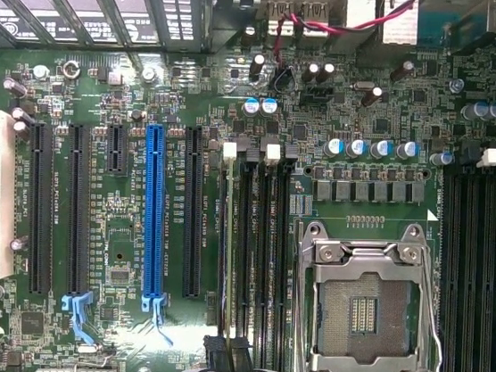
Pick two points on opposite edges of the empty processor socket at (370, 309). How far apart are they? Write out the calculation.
Physical size ~ 7.4 cm
Endpoints: (297, 307), (430, 312)
Size in pixels = sqrt((430 - 297)**2 + (312 - 307)**2) = 133 px
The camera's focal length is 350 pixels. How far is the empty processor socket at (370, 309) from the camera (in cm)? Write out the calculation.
Distance = focal length * physical size / size in pixels = 350 * 7.4 / 133 = 19.5 cm
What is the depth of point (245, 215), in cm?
19.2
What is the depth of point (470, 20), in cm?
18.1
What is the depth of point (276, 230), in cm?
19.2
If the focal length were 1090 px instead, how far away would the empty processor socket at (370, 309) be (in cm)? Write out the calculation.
Distance = focal length * physical size / size in pixels = 1090 * 7.4 / 133 = 60.6 cm
